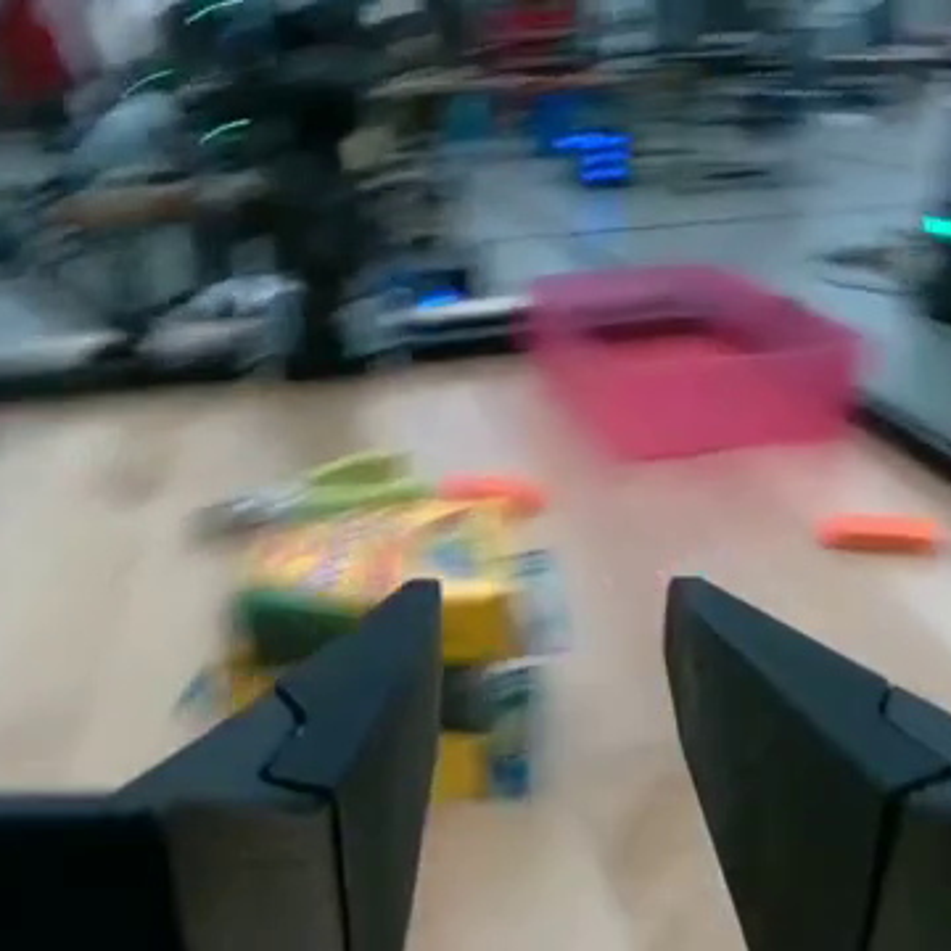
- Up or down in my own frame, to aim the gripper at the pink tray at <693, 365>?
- down
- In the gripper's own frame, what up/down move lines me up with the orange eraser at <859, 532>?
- down 13.6 cm
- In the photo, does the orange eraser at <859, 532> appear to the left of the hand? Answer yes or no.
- no
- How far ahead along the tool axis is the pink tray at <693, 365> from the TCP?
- 42.2 cm
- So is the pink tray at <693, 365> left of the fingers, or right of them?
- right
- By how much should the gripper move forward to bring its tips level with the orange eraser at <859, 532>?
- 31.9 cm
